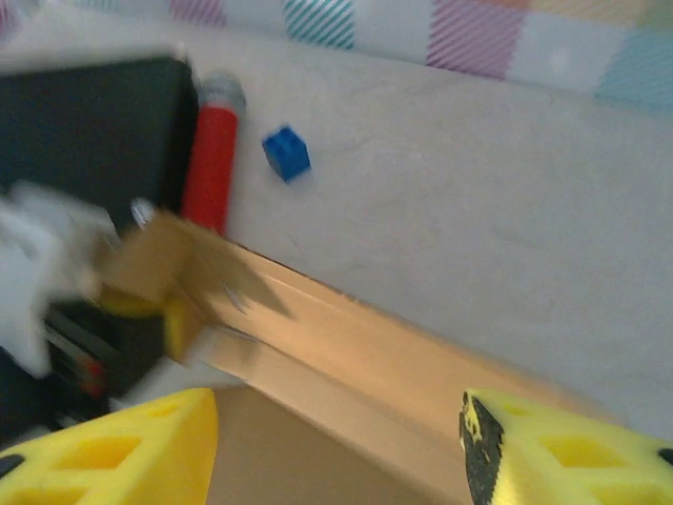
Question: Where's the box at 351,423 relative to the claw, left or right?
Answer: right

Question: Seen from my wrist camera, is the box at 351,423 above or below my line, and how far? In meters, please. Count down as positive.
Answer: +0.18

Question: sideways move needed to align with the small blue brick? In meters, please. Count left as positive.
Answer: +0.05

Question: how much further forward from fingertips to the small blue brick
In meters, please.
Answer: 0.32

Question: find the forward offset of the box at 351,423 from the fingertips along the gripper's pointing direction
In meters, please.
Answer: 0.16

